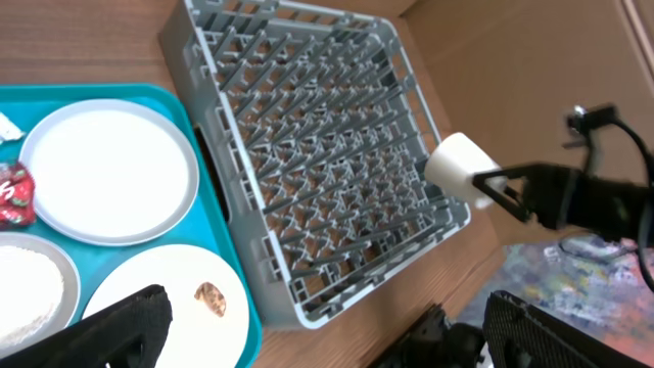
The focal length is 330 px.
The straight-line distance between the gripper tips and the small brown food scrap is 385 mm.
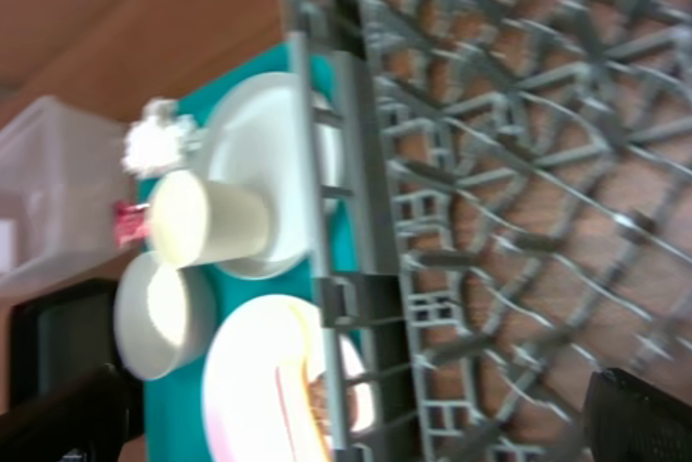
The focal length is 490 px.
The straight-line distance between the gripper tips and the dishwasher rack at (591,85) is 267 mm.
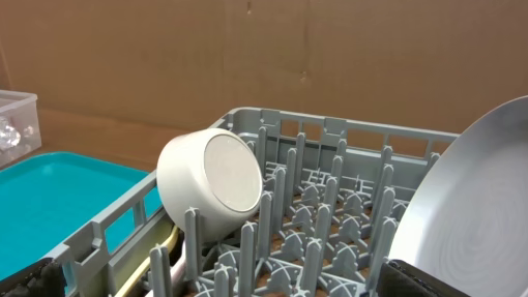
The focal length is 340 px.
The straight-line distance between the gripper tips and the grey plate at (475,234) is 228 mm.
